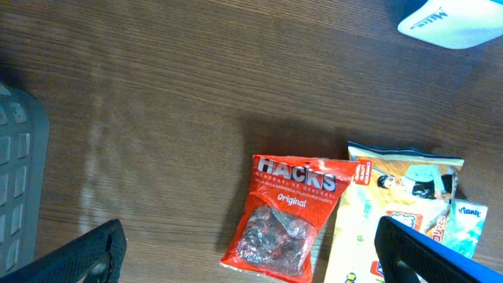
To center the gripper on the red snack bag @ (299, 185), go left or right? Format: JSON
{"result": "right"}
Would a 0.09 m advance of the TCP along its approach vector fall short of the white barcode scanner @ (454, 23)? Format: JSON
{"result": true}
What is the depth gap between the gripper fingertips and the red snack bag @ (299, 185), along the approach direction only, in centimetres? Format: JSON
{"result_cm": 15.6}
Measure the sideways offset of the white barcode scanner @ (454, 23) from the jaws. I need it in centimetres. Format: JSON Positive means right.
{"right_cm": 19.8}
